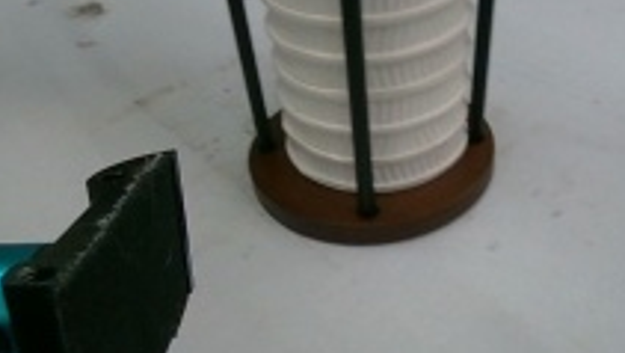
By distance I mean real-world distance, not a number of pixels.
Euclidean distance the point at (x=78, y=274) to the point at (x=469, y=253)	7 inches
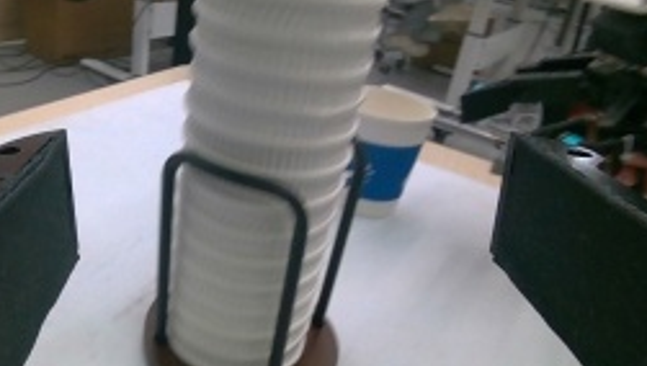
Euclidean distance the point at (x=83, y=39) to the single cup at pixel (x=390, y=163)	96 inches
